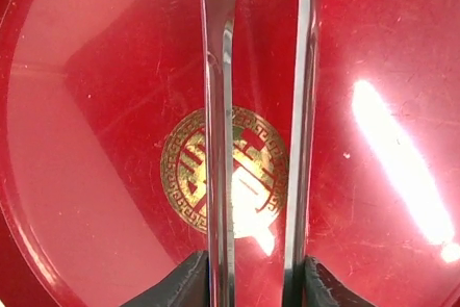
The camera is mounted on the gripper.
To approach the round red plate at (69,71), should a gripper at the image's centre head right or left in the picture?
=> left
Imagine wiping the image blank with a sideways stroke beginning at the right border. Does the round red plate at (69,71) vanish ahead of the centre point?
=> no
